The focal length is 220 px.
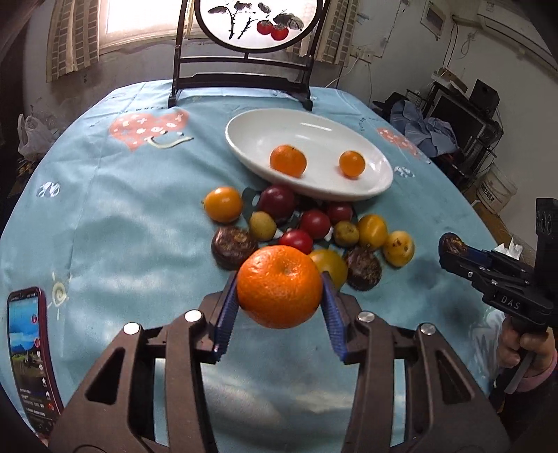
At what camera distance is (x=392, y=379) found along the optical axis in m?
0.044

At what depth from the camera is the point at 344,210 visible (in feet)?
0.773

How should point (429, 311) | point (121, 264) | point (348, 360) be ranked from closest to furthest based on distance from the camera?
1. point (348, 360)
2. point (121, 264)
3. point (429, 311)

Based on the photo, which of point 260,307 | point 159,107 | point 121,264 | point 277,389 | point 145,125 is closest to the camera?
point 260,307

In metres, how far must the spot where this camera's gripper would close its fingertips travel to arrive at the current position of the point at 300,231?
0.074

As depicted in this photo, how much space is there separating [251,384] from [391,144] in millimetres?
528

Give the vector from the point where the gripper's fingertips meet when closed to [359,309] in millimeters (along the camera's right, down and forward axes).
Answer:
(35, 4, -47)

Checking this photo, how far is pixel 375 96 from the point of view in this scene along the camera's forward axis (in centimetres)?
119.8

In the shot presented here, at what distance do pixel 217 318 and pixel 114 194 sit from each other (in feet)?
0.716

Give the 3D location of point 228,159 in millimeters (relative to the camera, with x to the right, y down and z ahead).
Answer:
(-69, -84, 279)

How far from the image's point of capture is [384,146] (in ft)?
1.380

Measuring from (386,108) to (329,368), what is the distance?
139.4cm

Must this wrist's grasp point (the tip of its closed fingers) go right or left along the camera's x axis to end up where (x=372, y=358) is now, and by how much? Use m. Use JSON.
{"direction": "right", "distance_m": 0.031}

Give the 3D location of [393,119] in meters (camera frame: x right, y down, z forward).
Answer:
(0.674, -0.597, 1.029)

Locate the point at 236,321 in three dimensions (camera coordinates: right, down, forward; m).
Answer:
(-0.033, 0.078, 0.151)

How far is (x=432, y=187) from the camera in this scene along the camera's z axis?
36.1 cm

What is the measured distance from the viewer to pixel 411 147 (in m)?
0.487

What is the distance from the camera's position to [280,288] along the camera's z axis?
9.3cm

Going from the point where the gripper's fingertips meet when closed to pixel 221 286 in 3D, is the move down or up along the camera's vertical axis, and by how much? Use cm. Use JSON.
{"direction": "down", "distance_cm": 2.0}

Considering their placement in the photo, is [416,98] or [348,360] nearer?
[348,360]

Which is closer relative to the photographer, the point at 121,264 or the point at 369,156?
the point at 121,264

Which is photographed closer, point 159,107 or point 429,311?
point 429,311

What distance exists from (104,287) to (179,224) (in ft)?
0.324

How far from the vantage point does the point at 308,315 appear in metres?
0.100

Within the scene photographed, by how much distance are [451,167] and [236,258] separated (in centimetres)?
116.5

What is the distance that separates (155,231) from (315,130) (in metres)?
0.330

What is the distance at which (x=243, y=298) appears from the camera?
0.319 ft
